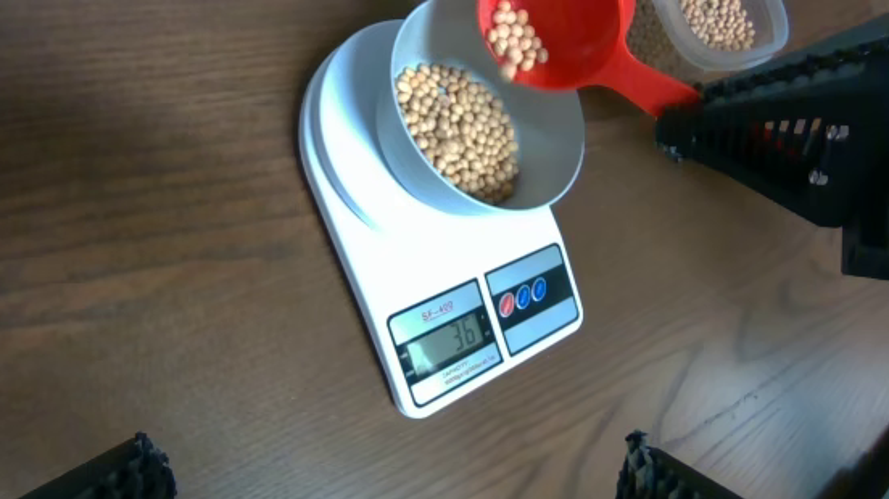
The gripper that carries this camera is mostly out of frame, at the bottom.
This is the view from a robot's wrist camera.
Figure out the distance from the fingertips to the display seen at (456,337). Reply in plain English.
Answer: 22.0 cm from the fingertips.
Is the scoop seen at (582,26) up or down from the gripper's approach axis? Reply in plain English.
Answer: Go up.
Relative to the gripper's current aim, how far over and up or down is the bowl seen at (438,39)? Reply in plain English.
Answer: Just 2.3 cm right and 7.0 cm up.
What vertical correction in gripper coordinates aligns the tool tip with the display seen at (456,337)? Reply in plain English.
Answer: Move the gripper 9.1 cm down.
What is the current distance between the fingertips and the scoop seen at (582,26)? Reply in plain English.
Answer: The gap is 21.2 cm.
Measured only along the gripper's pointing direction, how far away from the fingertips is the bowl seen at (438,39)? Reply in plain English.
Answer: About 25.7 cm along the axis.
